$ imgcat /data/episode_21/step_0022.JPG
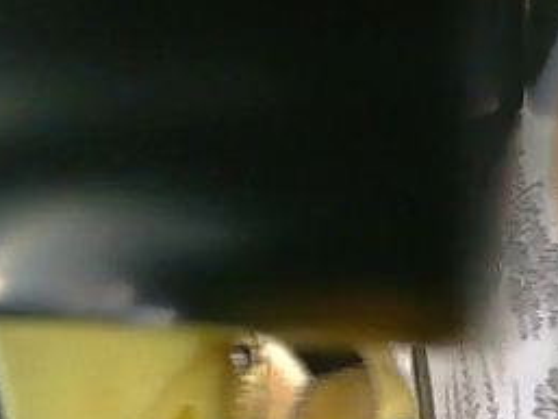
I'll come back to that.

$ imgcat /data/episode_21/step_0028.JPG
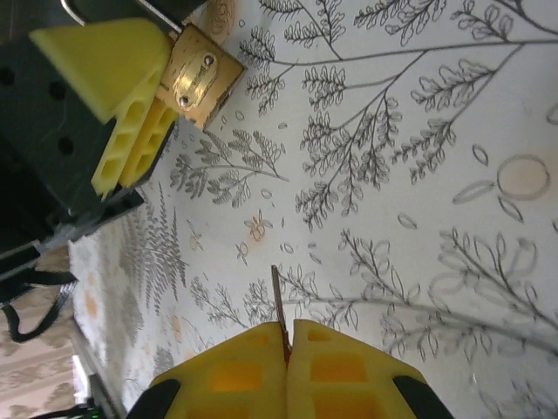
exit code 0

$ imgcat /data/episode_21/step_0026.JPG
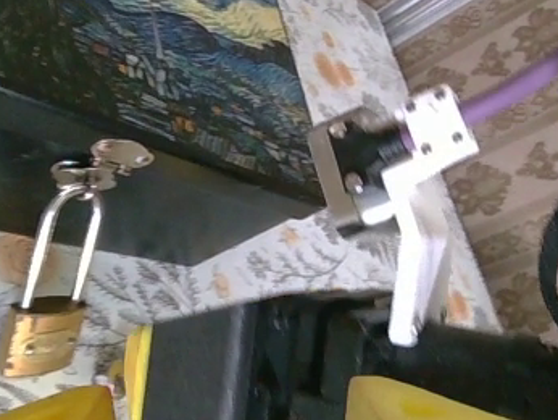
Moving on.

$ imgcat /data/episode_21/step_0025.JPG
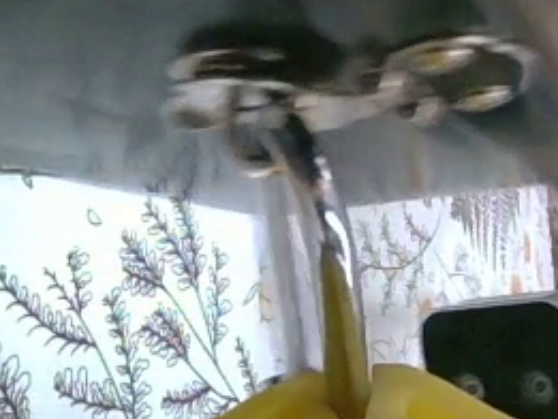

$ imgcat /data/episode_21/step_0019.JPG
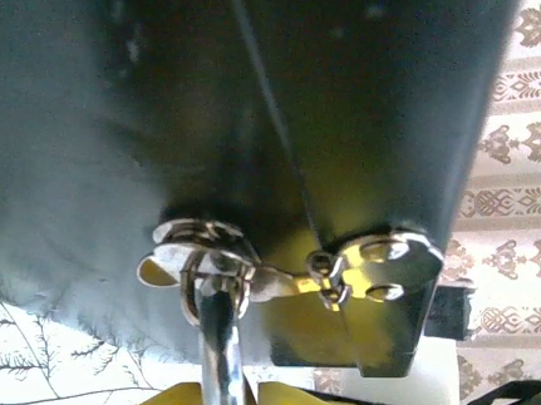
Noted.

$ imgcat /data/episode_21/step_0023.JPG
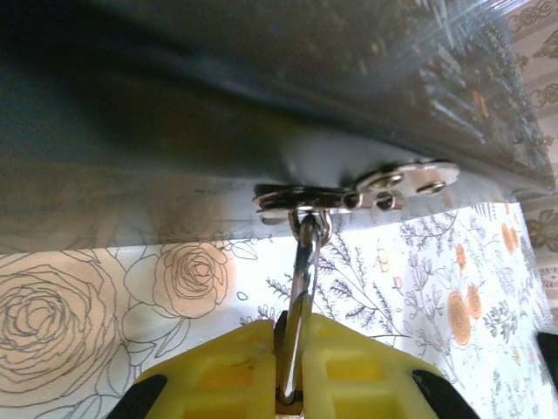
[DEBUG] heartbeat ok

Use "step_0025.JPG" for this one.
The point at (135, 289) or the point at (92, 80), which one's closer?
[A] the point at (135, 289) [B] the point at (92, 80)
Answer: [B]
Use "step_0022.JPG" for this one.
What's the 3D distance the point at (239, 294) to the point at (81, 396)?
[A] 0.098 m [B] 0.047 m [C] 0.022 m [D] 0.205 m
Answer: [B]
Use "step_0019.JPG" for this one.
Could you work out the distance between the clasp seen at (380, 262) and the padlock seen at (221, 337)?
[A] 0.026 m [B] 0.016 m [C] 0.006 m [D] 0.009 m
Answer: [A]
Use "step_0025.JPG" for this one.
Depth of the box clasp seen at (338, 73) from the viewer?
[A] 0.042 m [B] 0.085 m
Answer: [B]
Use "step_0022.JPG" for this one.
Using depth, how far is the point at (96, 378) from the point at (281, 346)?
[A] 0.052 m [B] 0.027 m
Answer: [B]
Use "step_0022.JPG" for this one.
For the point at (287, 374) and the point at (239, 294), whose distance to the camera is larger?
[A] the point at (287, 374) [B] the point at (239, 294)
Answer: [A]
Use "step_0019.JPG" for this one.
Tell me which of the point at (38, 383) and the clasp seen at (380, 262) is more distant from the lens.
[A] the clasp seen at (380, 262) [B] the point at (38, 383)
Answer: [B]
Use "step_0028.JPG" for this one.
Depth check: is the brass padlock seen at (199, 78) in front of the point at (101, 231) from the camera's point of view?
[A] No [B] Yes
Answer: [B]
